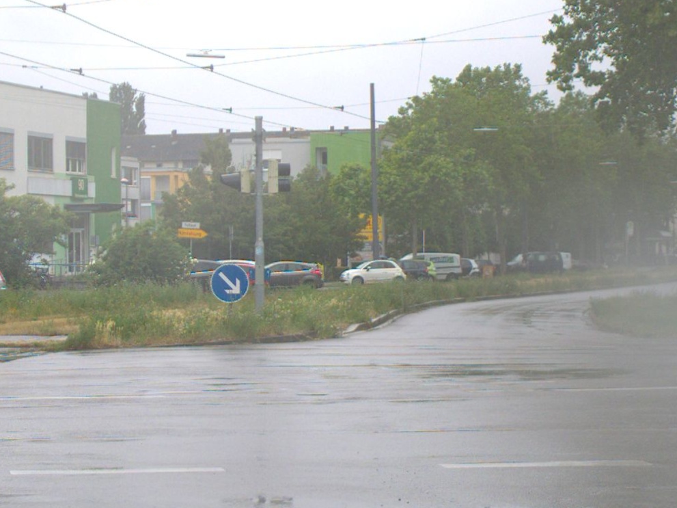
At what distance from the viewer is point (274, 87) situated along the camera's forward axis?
36.1 m

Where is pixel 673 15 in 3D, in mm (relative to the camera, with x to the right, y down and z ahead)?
(6958, -4931, 49294)

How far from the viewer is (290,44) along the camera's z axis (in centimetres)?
3592

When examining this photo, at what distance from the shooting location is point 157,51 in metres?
35.9

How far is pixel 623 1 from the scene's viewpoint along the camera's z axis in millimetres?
52800

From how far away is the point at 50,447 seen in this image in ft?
57.3

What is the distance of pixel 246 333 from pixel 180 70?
420 centimetres

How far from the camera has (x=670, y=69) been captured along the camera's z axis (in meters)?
56.3

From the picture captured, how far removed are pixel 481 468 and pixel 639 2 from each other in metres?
41.8

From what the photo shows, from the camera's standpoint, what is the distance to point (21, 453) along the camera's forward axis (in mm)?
16690

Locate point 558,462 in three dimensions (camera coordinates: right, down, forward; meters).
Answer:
(1.53, 1.44, 16.42)

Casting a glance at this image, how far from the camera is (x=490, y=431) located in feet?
61.5

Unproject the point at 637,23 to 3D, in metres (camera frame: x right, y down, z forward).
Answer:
(6.62, -5.07, 52.43)

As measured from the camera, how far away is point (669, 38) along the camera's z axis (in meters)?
56.6
